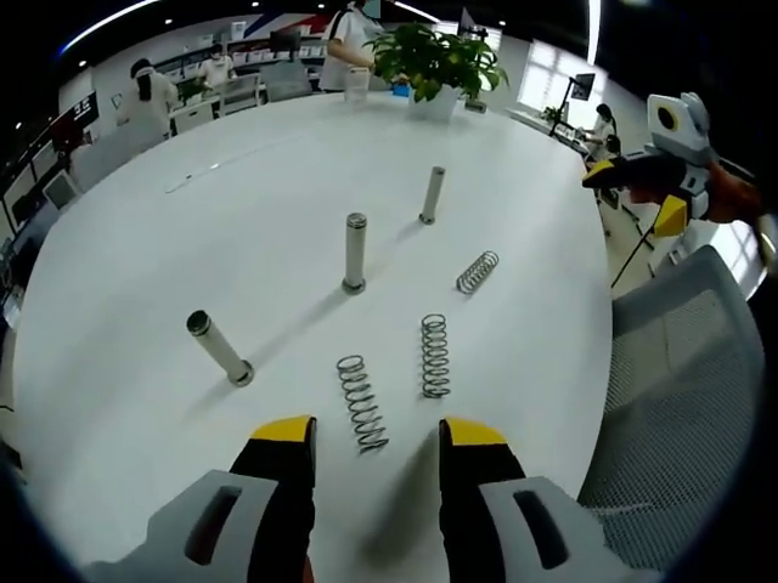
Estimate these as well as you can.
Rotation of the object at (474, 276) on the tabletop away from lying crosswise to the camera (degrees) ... 47°
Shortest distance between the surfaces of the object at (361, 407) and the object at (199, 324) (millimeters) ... 50 millimetres
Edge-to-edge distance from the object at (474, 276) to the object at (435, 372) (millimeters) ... 29 millimetres
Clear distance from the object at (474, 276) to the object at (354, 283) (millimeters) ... 67 millimetres
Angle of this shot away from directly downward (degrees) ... 41°
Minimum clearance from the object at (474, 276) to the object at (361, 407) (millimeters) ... 91 millimetres
